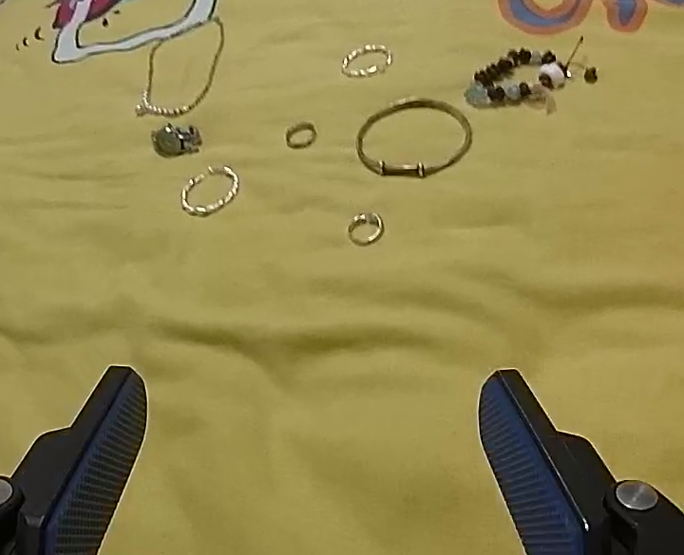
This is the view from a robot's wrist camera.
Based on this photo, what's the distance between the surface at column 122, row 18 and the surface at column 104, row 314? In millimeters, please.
448 millimeters
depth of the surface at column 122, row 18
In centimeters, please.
60.1 centimeters
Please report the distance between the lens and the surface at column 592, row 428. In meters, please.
0.209 meters
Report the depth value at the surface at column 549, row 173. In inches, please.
11.8 inches
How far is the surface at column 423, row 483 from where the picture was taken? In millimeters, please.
211 millimeters
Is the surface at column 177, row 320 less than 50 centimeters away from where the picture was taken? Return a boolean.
true
